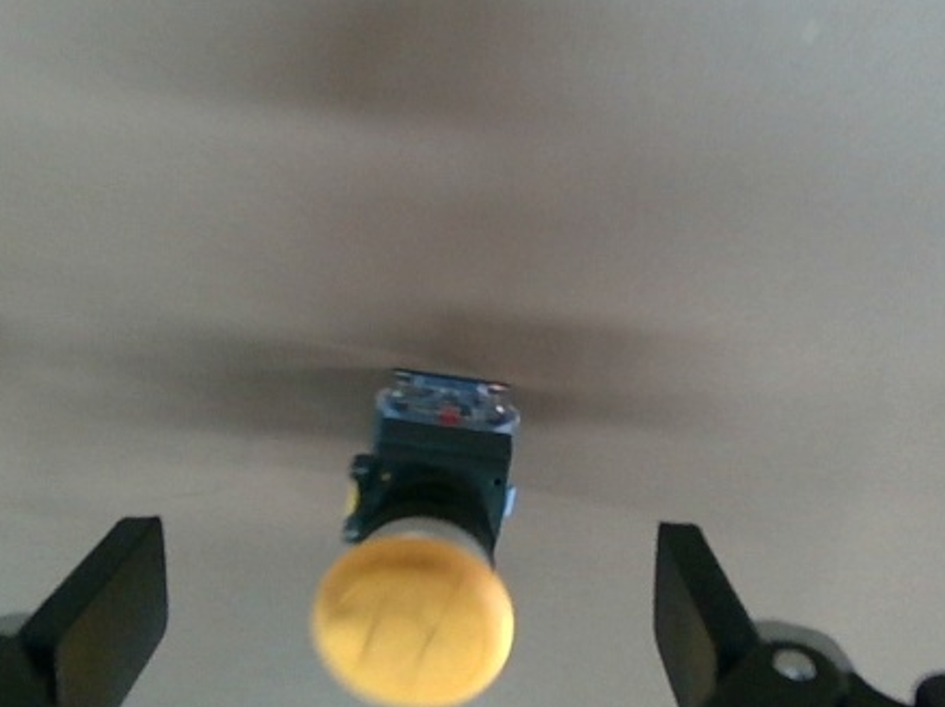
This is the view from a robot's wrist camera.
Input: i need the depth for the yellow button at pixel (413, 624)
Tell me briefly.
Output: Looking through the camera, the yellow button at pixel (413, 624) is about 15 cm away.
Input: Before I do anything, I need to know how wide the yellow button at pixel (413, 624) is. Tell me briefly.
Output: The real-world width of the yellow button at pixel (413, 624) is close to 4 cm.
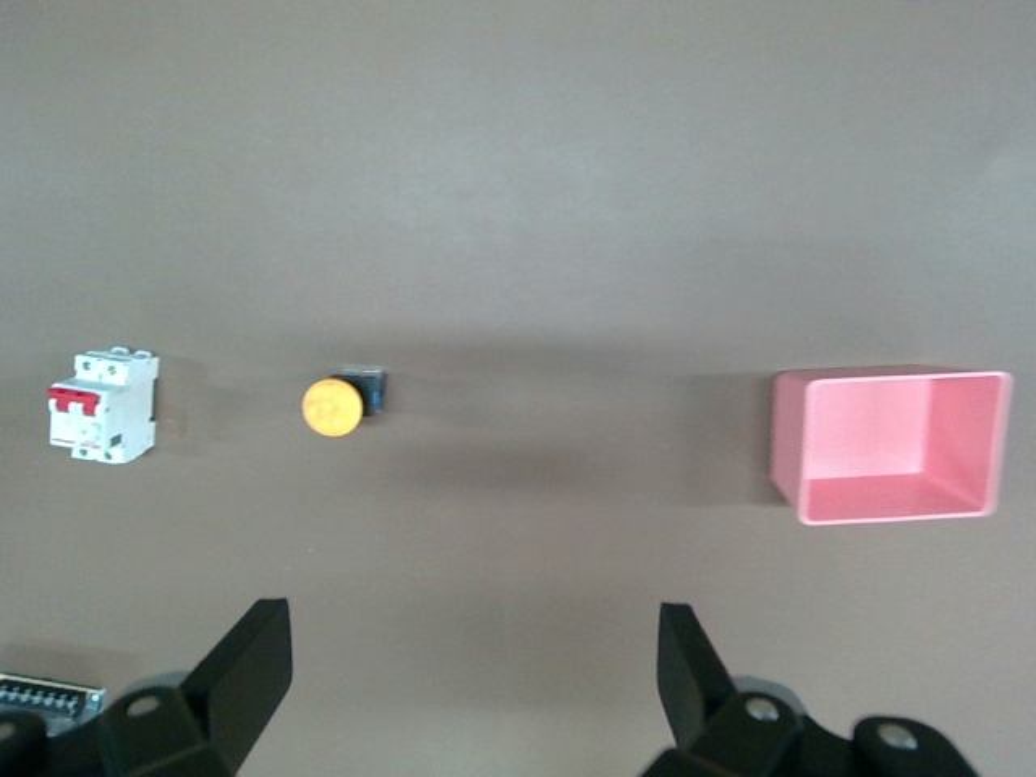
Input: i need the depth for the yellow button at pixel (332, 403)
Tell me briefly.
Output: Looking through the camera, the yellow button at pixel (332, 403) is about 42 cm away.
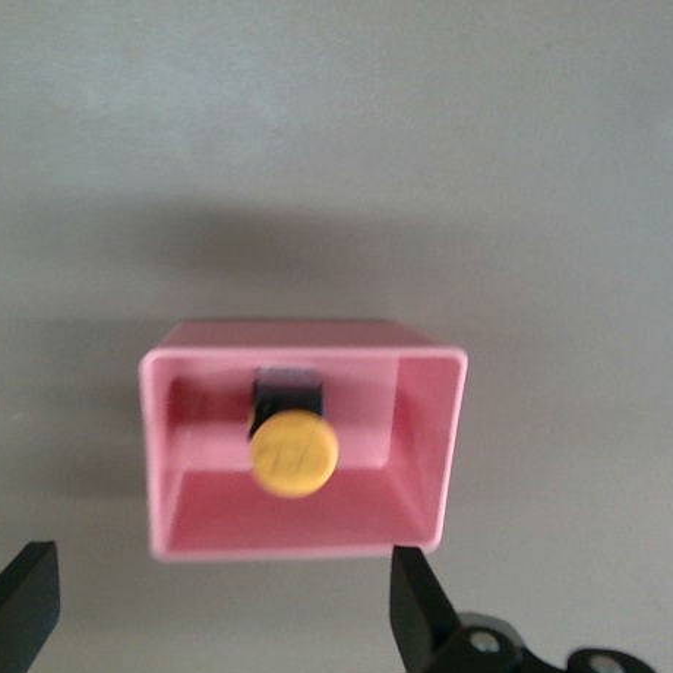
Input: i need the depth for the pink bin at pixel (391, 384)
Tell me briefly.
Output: Looking through the camera, the pink bin at pixel (391, 384) is about 33 cm away.
